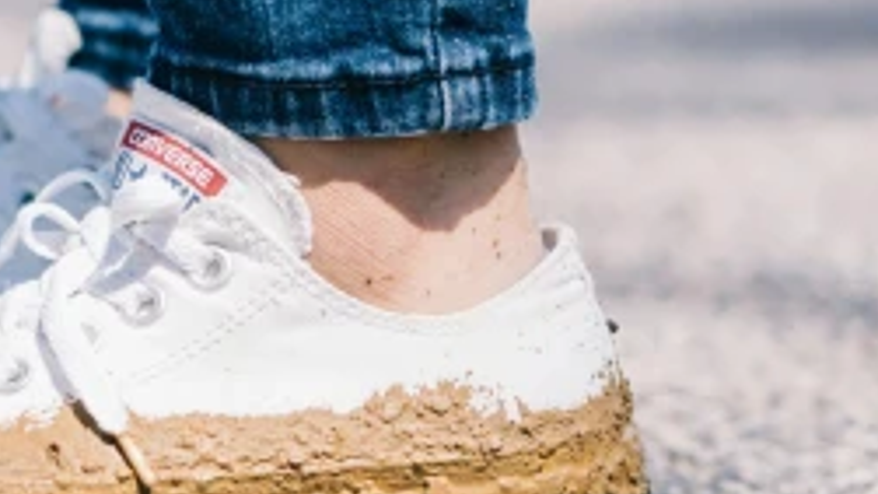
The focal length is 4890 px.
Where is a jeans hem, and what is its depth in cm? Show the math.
Pixel: (358, 99)
Opposite edges: (155, 85), (536, 99)
Span in the image = √((536 − 155)² + (99 − 85)²) = 381 px
Physical span ≈ 9.3 cm
Depth = focal length × physical span ÷ span in the image = 4890 × 9.3 ÷ 381 = 119.4 cm
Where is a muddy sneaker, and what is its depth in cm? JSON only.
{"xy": [145, 418], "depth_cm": 119.6}
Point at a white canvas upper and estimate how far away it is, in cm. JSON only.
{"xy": [208, 313], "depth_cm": 119.9}
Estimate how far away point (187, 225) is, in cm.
120.3
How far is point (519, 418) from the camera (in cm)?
121.4
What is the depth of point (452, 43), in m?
1.19
